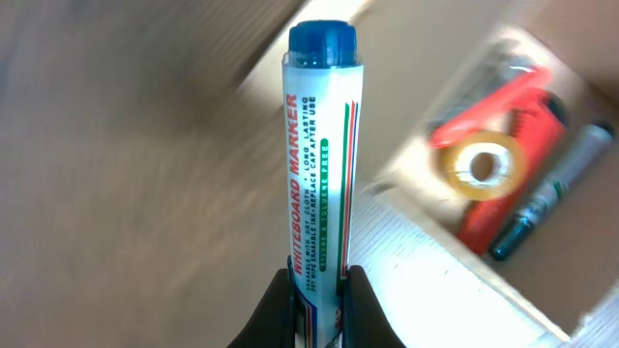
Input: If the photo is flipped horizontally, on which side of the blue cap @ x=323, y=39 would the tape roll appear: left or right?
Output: left
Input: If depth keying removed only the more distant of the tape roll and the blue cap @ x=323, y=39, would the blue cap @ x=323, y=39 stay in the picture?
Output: yes
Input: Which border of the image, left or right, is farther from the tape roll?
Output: left
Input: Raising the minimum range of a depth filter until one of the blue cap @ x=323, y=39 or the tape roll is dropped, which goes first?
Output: the blue cap
